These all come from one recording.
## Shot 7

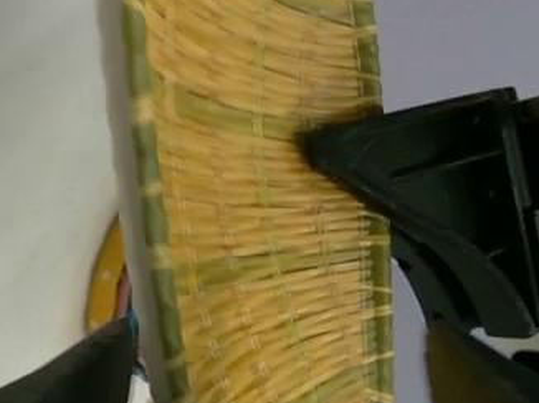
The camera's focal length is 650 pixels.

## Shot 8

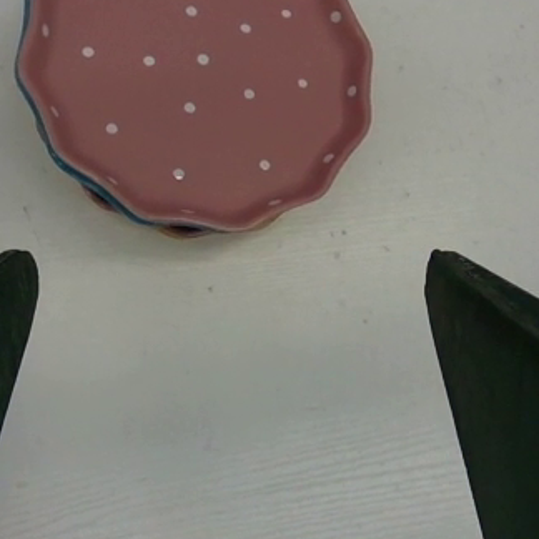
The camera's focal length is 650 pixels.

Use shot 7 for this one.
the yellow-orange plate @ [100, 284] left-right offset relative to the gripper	14.4 cm to the left
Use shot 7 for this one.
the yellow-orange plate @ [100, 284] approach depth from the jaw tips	23.6 cm
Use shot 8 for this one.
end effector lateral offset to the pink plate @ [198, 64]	2.5 cm to the left
